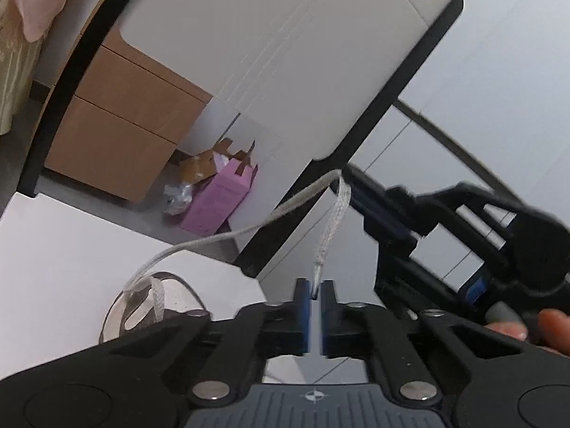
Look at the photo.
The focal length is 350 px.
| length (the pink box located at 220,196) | 303 mm. |
